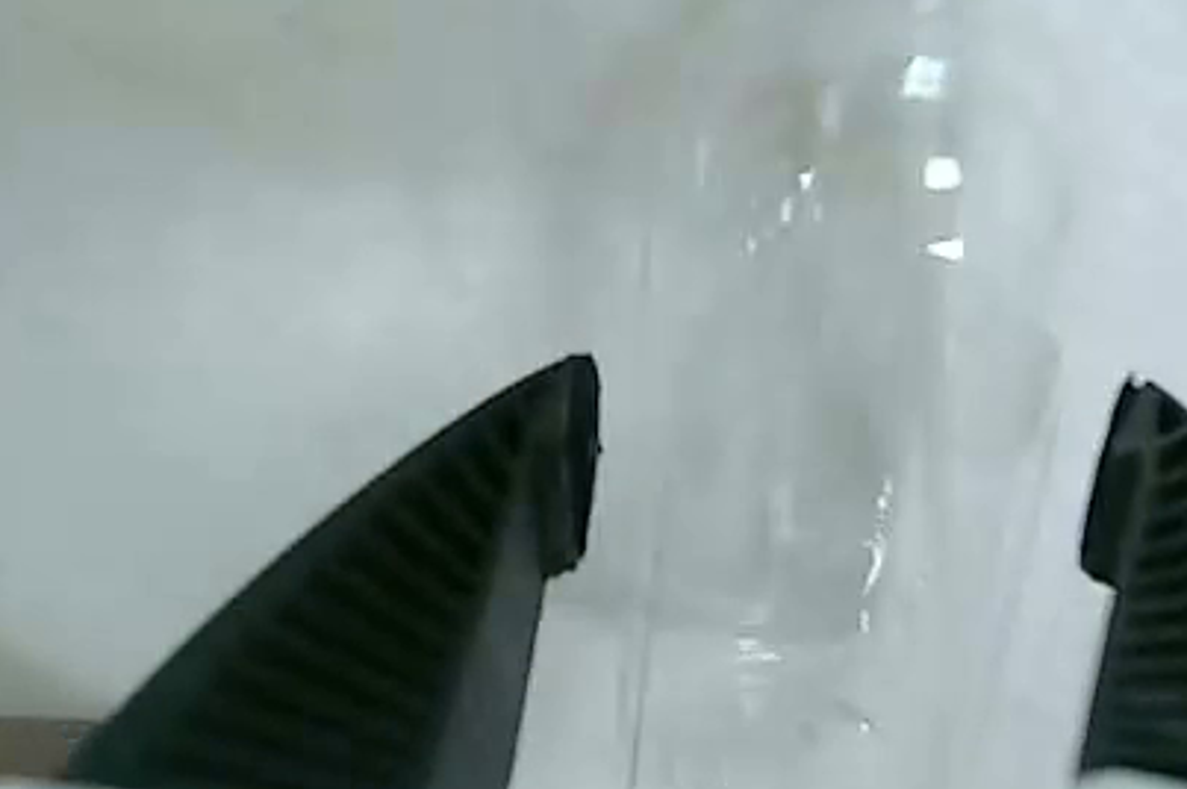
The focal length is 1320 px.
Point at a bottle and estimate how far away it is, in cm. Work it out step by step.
Pixel: (846, 363)
Edges: (645, 334), (1057, 365)
Size in pixels = √((1057 − 645)² + (365 − 334)²) = 413 px
Physical size ≈ 4.6 cm
Distance = focal length × physical size ÷ size in pixels = 1320 × 4.6 ÷ 413 = 14.7 cm
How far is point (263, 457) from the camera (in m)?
0.157
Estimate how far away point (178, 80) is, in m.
0.138
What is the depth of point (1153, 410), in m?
0.122
